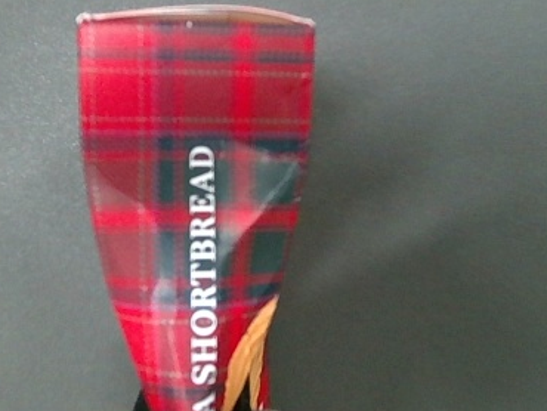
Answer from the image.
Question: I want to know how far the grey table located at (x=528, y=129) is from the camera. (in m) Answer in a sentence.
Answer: Looking through the camera, the grey table located at (x=528, y=129) is about 0.21 m away.

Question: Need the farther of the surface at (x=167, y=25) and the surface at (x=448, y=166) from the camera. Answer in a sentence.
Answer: Measured from the camera, the farther of the surface at (x=167, y=25) and the surface at (x=448, y=166) is the surface at (x=448, y=166).

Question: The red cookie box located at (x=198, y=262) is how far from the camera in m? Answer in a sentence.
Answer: In this image, the depth of the red cookie box located at (x=198, y=262) is roughly 0.10 m.

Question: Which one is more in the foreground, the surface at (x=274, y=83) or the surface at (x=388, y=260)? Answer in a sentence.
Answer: Of the surface at (x=274, y=83) and the surface at (x=388, y=260), the camera is closer to the surface at (x=274, y=83).

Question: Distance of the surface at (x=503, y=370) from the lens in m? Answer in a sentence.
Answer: The surface at (x=503, y=370) sits 0.22 m from the camera.

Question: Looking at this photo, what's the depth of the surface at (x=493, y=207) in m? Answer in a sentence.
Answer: The distance between the lens and the surface at (x=493, y=207) is 0.21 m.

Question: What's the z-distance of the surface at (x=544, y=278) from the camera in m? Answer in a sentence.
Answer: The photo places the surface at (x=544, y=278) at a depth of 0.22 m.

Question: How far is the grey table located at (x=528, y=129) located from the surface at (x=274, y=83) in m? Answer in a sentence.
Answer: As the crow flies, the grey table located at (x=528, y=129) to the surface at (x=274, y=83) is 0.14 m.

